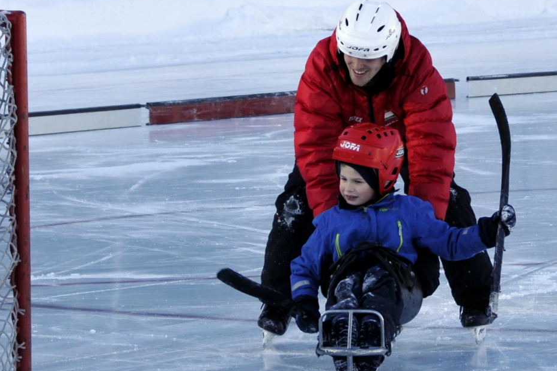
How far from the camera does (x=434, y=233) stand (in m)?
5.74

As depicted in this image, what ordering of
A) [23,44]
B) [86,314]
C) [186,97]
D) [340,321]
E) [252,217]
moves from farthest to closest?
[186,97] > [252,217] > [86,314] > [340,321] > [23,44]

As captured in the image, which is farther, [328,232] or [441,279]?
[441,279]

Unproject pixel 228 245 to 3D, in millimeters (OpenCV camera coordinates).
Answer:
(-174, 210, 8457)

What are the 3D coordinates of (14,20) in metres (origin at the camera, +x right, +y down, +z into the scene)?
(-0.45, -0.28, 4.09)

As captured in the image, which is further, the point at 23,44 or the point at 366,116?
the point at 366,116

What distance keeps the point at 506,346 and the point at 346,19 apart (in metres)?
0.88

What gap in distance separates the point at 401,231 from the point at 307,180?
0.41 m

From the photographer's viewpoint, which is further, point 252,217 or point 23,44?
point 252,217

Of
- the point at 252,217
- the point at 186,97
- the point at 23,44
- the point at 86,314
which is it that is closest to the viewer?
the point at 23,44

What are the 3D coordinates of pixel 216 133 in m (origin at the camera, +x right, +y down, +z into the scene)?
(-0.40, -0.34, 15.83)

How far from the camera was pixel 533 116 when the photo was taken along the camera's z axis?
1597 centimetres

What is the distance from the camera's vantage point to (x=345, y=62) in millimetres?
5850

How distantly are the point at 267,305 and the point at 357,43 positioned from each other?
0.80m

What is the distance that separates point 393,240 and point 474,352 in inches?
13.3

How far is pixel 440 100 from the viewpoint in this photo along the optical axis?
5.97 meters

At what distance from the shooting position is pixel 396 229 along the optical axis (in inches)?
225

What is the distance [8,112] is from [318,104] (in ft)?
6.38

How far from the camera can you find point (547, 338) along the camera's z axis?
592 centimetres

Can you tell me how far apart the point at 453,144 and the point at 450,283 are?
1.19ft

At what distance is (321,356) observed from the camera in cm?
571

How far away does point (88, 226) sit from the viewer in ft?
31.3

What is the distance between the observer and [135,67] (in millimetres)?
25862
